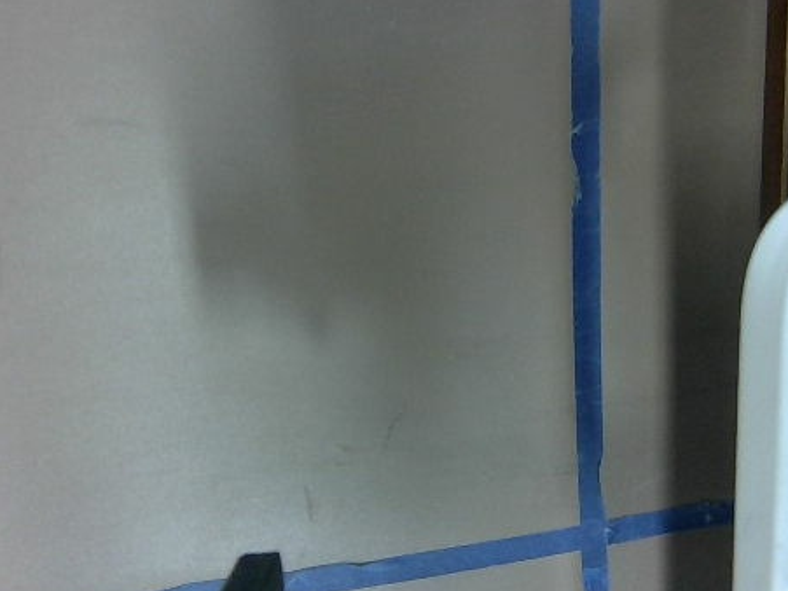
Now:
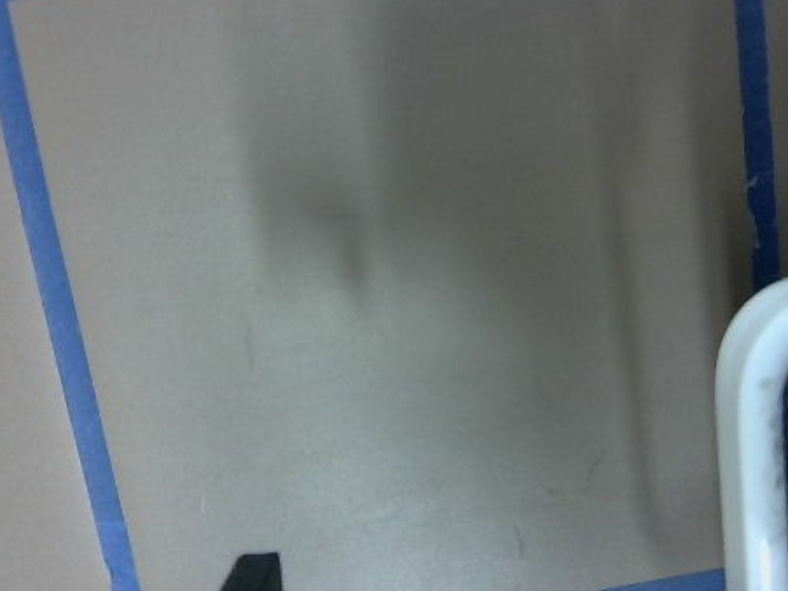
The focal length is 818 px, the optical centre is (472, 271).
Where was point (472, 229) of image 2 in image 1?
[270, 152]
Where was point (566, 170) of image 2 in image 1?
[379, 95]
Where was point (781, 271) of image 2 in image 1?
[601, 226]
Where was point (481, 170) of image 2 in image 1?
[283, 85]
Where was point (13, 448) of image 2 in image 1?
out of view
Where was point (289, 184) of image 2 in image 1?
[54, 78]
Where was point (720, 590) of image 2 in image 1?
[526, 558]
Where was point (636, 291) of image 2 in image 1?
[449, 235]
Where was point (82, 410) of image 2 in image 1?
out of view
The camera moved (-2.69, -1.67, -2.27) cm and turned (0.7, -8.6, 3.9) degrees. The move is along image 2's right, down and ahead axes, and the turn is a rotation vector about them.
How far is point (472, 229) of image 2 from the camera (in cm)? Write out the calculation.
Match in image 1: (270, 152)
Lens distortion: small
Corrected for the turn = (270, 152) rotated by (-0.7, 8.6, -3.9) degrees = (390, 175)
Shift in x = 390 - 472 = -82 px
Pixels from centre = 390 - 472 = -82 px
Depth = (focal length × move right - pixels from centre × move ahead) / shift = (818 × (-2.69) - (-82) × (-2.27)) / (-82) = (-2200.42 - 186.14) / (-82) = -2386.56 / (-82) = 29.1 cm
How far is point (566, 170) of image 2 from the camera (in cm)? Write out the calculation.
Match in image 1: (379, 95)
Lens distortion: small
Corrected for the turn = (379, 95) rotated by (-0.7, 8.6, -3.9) degrees = (491, 109)
Shift in x = 491 - 566 = -75 px
Pixels from centre = 491 - 472 = 19 px
Depth = (focal length × move right - pixels from centre × move ahead) / shift = (818 × (-2.69) - 19 × (-2.27)) / (-75) = (-2200.42 - (-43.13)) / (-75) = -2157.29 / (-75) = 28.8 cm
